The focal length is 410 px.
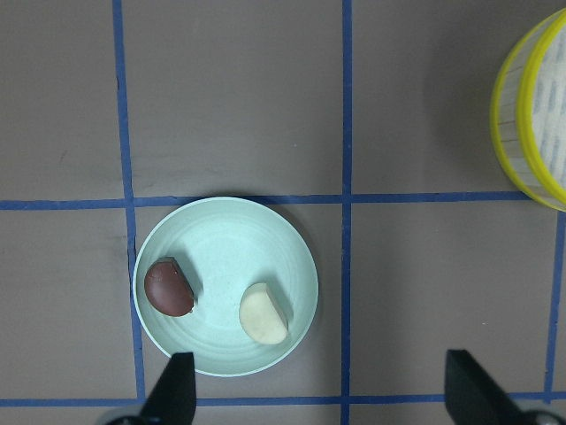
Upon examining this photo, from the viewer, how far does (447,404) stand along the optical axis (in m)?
0.145

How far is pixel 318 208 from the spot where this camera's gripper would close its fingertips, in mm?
303

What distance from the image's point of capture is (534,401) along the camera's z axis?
1.597ft

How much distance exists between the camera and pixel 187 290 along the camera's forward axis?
0.435 m

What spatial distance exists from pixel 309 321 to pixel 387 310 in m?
0.096

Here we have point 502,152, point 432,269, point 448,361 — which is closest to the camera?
point 448,361

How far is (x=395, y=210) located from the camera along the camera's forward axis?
45.7cm

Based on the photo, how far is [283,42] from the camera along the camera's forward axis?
0.434 metres

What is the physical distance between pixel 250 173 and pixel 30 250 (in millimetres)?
265

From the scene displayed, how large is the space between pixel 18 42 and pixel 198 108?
0.204m

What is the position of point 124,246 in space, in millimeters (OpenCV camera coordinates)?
(-184, 39, 462)

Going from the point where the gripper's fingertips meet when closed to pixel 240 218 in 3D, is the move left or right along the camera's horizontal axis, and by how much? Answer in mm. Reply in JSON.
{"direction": "left", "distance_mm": 64}

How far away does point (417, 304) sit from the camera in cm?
47.1

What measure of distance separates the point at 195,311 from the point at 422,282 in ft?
0.860

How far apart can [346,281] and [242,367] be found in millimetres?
152

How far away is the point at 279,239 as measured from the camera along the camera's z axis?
45.4 centimetres

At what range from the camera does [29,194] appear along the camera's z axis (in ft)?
1.489

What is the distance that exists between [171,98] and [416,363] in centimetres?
41.1

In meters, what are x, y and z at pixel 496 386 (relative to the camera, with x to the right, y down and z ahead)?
(0.061, 0.051, 0.119)

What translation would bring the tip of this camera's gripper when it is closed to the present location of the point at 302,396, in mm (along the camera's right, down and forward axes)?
(7, 160, 325)

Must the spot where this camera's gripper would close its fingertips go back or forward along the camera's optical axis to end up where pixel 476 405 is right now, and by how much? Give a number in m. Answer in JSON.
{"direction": "back", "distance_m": 0.038}

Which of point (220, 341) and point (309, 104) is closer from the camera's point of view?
point (309, 104)

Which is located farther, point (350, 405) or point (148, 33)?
point (350, 405)

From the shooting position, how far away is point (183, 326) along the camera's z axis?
0.467 meters

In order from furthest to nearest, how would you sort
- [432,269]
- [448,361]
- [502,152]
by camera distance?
[432,269]
[502,152]
[448,361]

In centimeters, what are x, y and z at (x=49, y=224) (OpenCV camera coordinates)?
(-26.7, 1.4, 45.8)

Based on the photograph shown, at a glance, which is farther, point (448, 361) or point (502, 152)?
point (502, 152)
